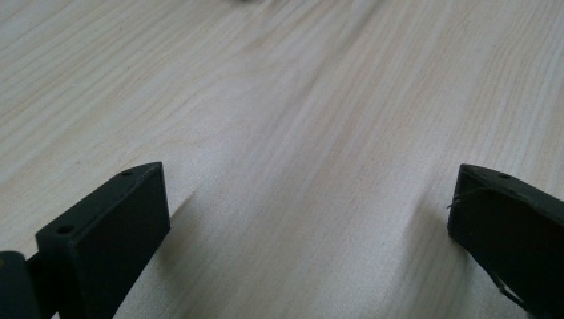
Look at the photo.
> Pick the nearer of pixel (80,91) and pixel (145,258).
Pixel (145,258).
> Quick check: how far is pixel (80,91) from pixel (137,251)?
9.1 centimeters.
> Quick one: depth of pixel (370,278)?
8.8 centimeters.
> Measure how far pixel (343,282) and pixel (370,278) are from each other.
0.8 centimeters.
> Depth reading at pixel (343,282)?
8.8 centimeters.
